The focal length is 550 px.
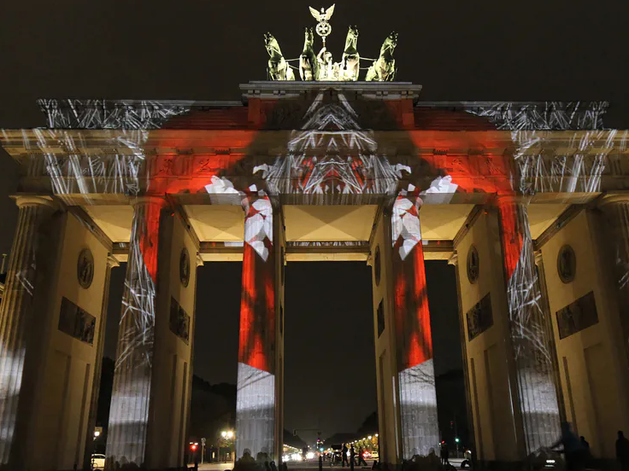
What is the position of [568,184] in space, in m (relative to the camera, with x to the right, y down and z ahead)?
(10.52, -2.11, 22.67)

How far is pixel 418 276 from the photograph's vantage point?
2127 cm

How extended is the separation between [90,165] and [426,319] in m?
14.7

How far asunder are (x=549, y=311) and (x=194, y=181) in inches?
708

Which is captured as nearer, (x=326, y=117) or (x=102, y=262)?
(x=326, y=117)

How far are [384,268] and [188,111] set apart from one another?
422 inches

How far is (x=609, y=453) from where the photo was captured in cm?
2168

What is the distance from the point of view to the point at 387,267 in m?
22.4

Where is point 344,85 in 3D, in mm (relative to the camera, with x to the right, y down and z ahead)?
(1281, -6330, 23270)

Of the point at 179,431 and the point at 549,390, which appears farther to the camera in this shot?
the point at 179,431

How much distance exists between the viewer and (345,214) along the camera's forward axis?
1023 inches

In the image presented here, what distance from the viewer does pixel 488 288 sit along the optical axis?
76.7 ft

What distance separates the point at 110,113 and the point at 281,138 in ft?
24.2

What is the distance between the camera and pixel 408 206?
22027 mm

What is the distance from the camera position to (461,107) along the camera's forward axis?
2401 cm

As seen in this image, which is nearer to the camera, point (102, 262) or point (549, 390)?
point (549, 390)

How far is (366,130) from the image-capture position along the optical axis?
22541 mm

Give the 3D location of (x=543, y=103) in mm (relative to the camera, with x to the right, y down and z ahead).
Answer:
(9950, -5727, 23798)

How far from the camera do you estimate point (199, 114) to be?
23.5 m

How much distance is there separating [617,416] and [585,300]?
4871mm

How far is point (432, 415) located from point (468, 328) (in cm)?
818
